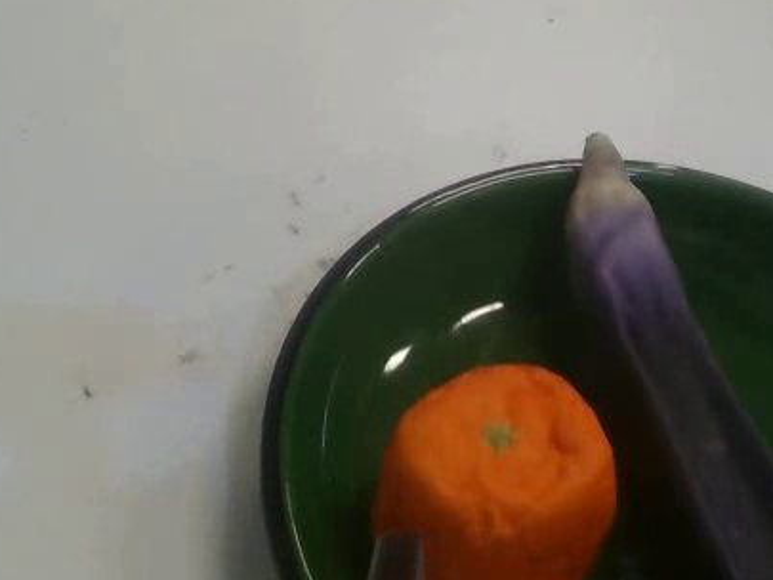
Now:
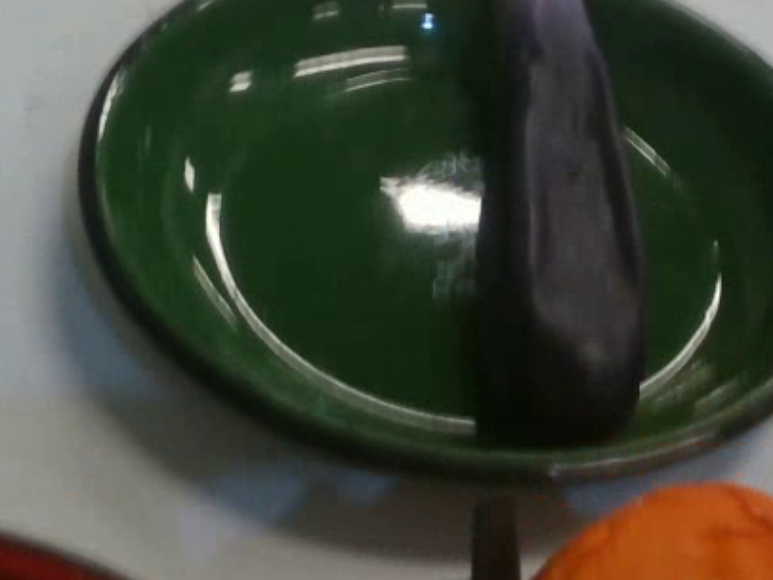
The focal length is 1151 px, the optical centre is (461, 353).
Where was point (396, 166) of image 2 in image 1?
hidden
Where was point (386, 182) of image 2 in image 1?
hidden
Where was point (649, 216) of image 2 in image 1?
out of view
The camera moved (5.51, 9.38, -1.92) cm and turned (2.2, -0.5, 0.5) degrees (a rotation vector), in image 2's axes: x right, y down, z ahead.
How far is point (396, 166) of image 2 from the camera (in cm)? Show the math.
Match in image 1: hidden, so can't triangulate
Estimated depth ≈ 36.7 cm
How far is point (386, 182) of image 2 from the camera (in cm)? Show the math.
Match in image 1: hidden, so can't triangulate
Estimated depth ≈ 36.2 cm
